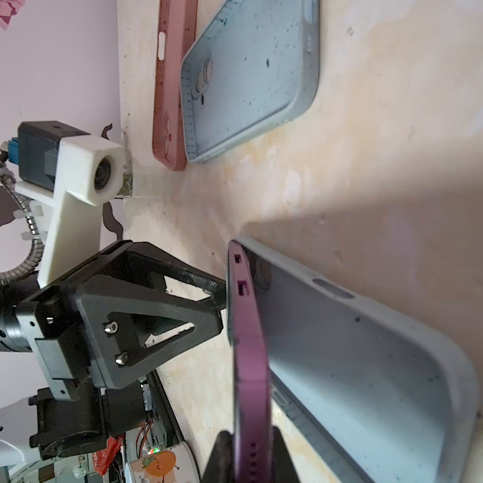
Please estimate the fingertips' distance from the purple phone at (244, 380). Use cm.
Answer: 4.0 cm, roughly.
